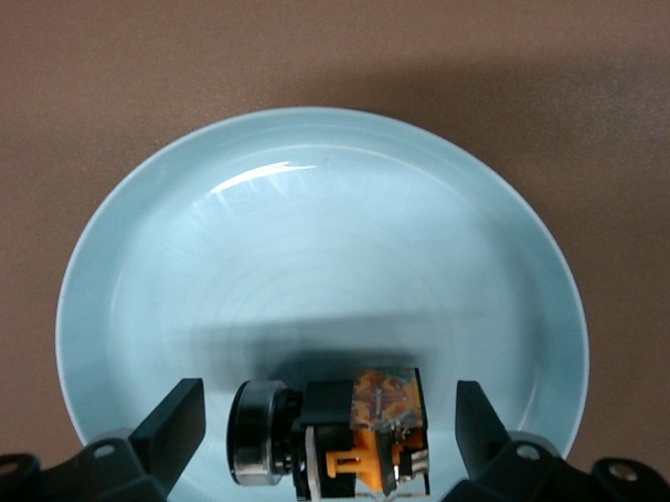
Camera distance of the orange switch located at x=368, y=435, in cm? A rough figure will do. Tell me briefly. Looks like 14 cm.
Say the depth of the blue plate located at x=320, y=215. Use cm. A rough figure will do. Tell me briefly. Approximately 15 cm.
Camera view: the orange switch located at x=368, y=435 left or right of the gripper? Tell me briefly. For the orange switch located at x=368, y=435, it's right.
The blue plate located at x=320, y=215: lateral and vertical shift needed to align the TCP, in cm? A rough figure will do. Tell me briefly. About 0 cm left and 7 cm up.
